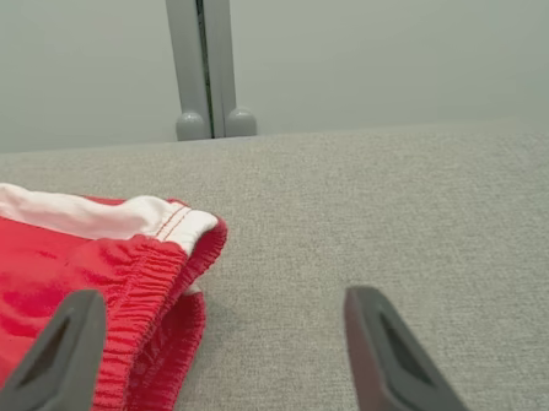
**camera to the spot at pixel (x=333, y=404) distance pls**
roughly 23.5cm

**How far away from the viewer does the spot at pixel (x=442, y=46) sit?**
roughly 78.7cm

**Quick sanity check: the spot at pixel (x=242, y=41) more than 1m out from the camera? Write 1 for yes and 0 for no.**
0

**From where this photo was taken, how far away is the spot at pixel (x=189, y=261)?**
roughly 23.5cm

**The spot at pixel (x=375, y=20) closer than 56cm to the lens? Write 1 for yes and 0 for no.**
0

